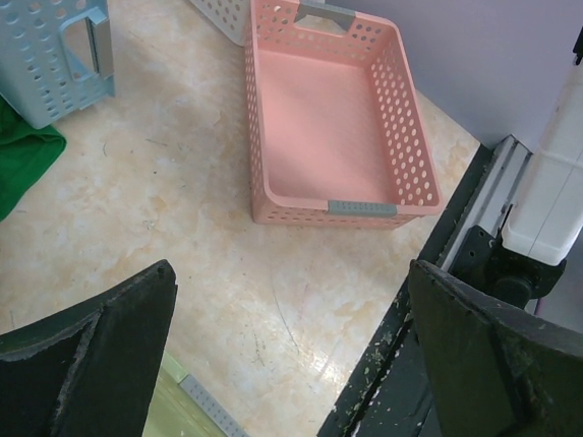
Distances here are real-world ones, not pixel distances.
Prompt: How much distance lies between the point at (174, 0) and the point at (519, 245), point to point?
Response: About 530 mm

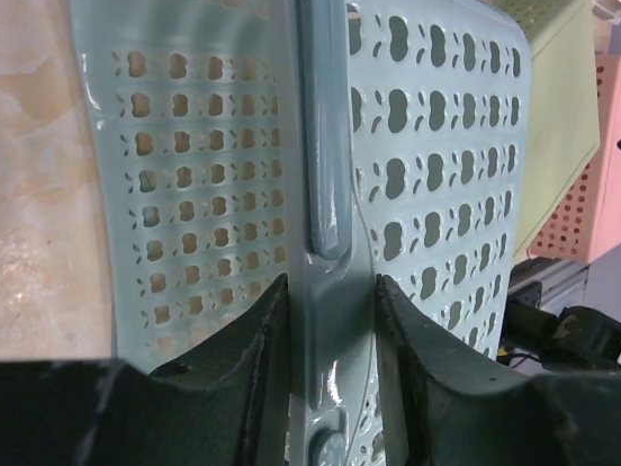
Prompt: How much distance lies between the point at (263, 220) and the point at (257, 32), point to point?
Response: About 131 mm

